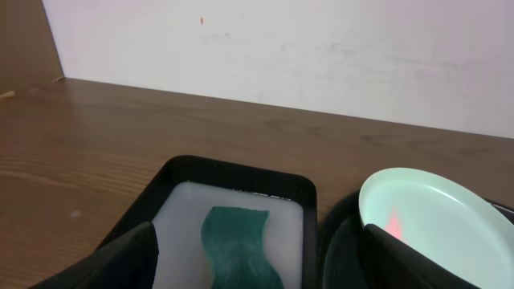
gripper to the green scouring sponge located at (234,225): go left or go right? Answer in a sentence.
To center on the green scouring sponge located at (234,225), the arm must translate left.

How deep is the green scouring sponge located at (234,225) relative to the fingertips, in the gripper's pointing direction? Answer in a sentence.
Along where the gripper points, the separation between its tips and the green scouring sponge located at (234,225) is 5.2 inches.

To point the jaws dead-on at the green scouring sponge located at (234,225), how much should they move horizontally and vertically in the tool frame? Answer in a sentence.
In the end effector's frame, pointing the fingers straight at the green scouring sponge located at (234,225) calls for a shift of 1.0 inches to the left and 4.6 inches down.

